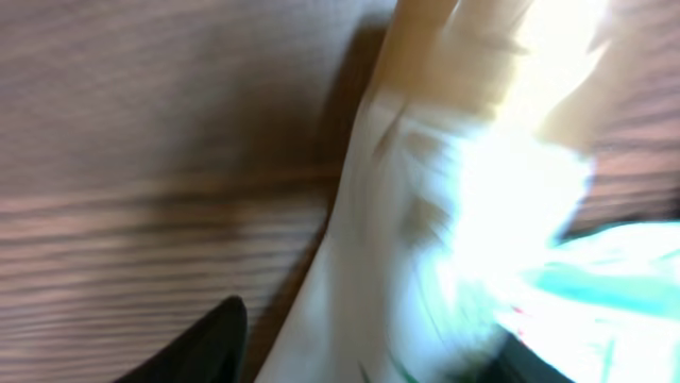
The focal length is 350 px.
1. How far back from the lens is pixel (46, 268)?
12cm
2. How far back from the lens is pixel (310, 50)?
11cm
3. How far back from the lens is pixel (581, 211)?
12cm
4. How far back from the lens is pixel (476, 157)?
9cm
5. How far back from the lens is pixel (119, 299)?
13cm
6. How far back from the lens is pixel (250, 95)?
11cm
